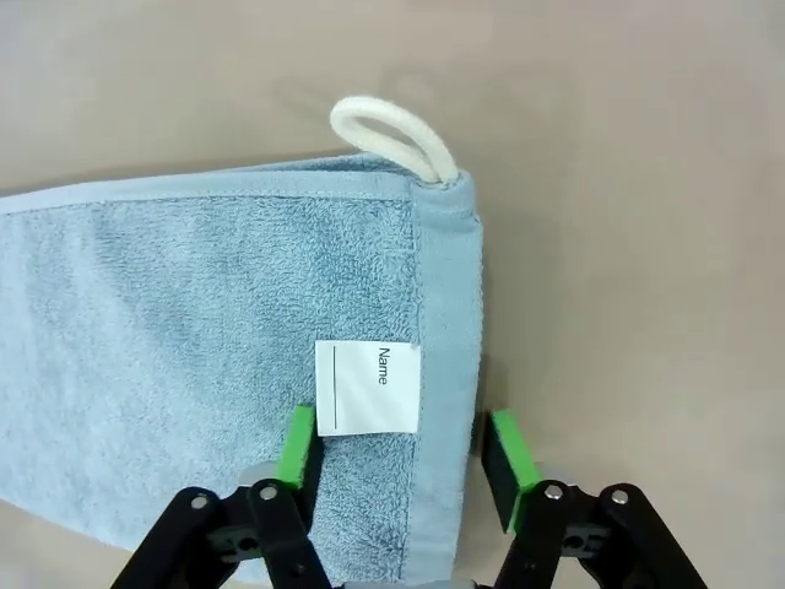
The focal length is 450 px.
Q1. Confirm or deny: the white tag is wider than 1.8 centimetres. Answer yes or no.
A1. yes

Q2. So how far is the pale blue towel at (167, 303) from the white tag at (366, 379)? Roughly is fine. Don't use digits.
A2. eight centimetres

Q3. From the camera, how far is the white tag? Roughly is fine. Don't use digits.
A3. fourteen centimetres

